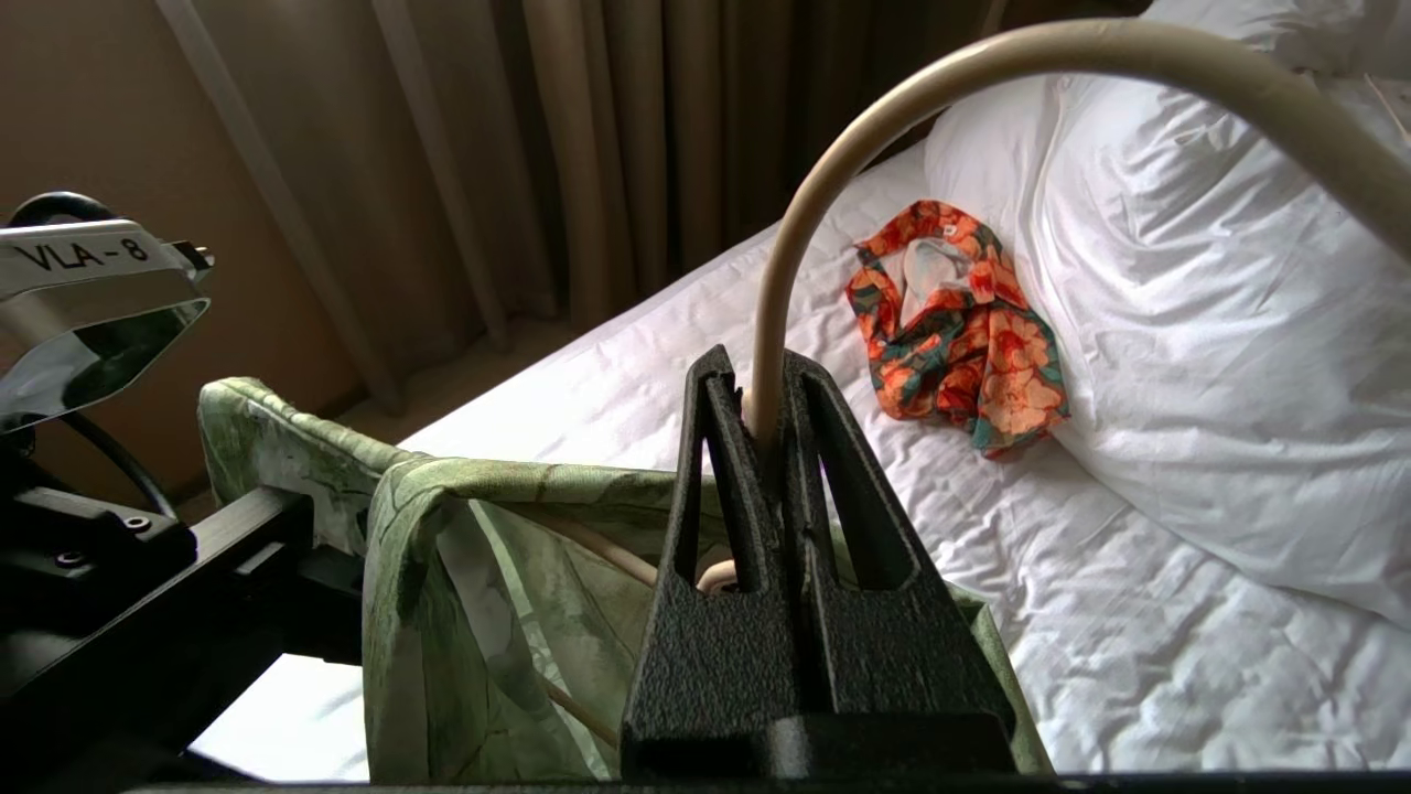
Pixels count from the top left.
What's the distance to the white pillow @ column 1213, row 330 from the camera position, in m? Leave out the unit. 0.778
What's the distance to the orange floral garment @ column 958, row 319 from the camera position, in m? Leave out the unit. 0.934
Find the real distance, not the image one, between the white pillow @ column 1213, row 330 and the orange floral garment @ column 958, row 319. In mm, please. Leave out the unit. 280
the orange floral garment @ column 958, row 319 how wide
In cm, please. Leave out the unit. 23.7
